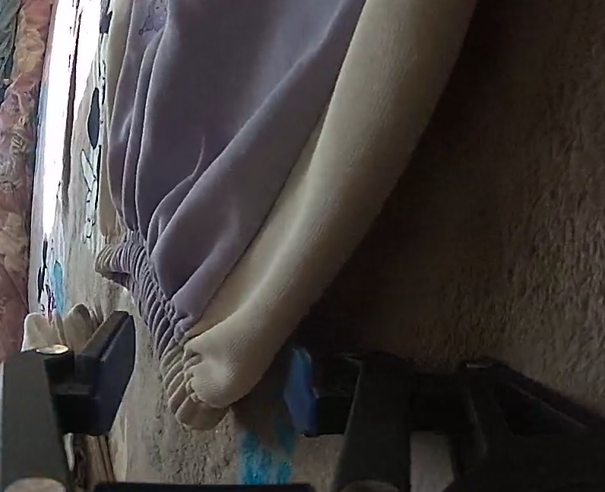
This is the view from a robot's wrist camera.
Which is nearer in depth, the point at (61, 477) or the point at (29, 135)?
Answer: the point at (61, 477)
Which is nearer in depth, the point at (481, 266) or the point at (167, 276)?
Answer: the point at (481, 266)
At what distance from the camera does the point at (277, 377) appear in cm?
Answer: 17.3 centimetres
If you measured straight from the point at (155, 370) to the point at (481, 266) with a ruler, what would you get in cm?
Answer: 21.2 centimetres
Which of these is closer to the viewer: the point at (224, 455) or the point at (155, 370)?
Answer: the point at (224, 455)
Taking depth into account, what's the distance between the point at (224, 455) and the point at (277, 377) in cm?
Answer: 5.3 centimetres
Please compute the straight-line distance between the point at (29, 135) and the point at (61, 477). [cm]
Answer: 126.4 centimetres
